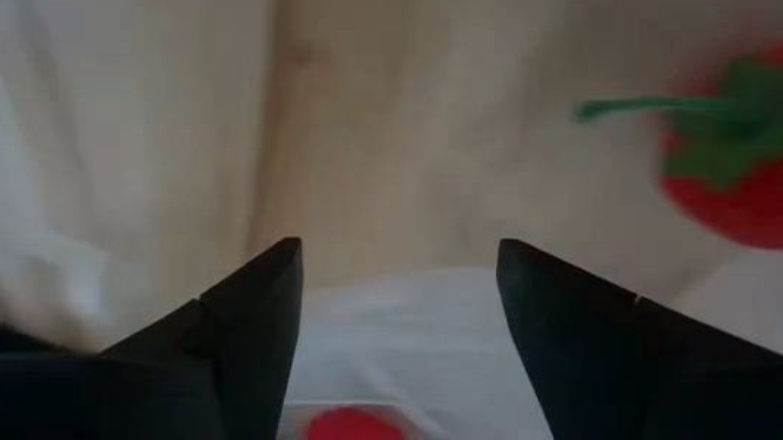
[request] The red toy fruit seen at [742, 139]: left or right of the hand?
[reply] Right.
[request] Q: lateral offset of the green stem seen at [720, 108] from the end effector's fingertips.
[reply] Right by 2.6in.
